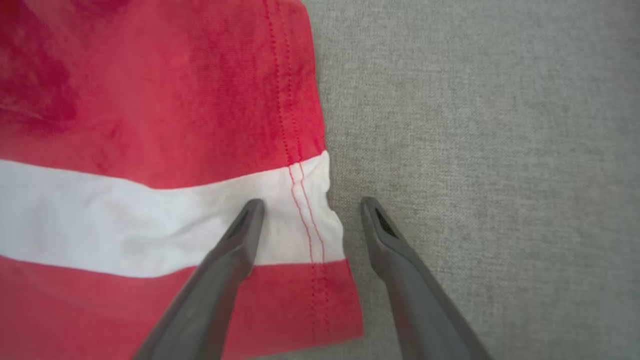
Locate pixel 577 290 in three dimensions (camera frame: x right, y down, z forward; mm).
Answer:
(96, 35, 85)

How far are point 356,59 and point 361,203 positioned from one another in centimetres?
7.3

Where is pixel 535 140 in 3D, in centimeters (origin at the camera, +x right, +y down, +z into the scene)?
(9.0, -2.4, 9.8)

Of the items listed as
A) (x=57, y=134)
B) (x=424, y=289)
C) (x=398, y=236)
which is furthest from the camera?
(x=57, y=134)

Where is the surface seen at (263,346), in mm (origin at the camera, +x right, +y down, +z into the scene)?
(-22, 59, 95)

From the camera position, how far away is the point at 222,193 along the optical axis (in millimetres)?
107

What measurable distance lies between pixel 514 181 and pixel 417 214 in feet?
0.135

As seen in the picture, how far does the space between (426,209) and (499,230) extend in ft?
0.093

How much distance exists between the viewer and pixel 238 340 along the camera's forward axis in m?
0.096

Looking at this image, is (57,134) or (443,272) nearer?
(443,272)

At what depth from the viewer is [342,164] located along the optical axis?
0.353ft

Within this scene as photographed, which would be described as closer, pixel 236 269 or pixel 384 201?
pixel 236 269

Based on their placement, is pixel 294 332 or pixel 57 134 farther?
pixel 57 134

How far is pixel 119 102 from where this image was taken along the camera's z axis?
11.7 cm

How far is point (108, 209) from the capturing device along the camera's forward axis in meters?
0.108

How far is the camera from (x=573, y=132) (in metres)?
0.097

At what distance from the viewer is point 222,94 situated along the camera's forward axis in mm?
114

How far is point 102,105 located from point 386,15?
15.3 centimetres

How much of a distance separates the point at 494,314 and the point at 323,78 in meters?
0.124

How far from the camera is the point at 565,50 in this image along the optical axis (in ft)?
0.351

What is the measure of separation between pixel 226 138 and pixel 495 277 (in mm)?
125

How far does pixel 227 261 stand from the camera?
7.6 cm

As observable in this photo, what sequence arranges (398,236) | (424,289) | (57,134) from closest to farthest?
1. (424,289)
2. (398,236)
3. (57,134)
